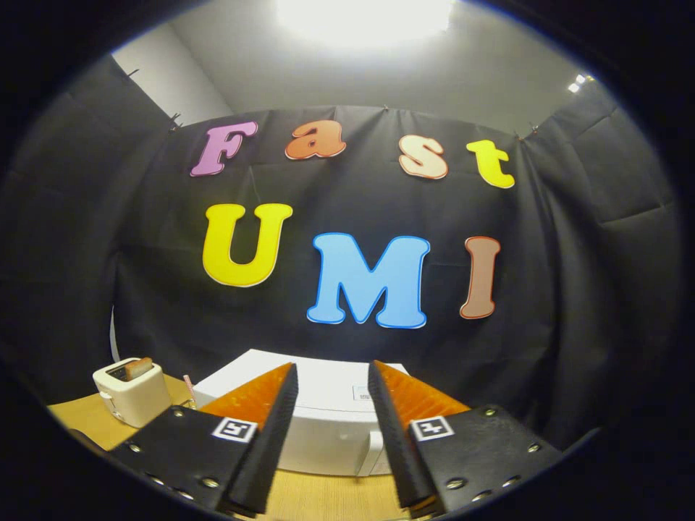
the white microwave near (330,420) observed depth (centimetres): 25.5
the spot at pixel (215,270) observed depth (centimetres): 61.8
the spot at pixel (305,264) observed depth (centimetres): 62.4
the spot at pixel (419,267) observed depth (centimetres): 62.0
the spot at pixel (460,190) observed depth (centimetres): 68.4
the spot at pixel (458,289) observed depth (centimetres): 61.8
